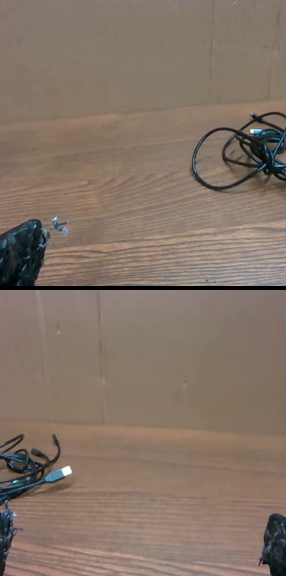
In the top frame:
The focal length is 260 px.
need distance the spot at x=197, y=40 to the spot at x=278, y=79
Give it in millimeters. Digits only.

221

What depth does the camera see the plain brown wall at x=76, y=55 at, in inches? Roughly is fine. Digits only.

22

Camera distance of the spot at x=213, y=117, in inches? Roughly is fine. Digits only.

22

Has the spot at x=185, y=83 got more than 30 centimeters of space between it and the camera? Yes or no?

Yes

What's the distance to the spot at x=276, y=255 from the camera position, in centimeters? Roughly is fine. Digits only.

25

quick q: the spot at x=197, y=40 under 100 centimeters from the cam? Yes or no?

Yes

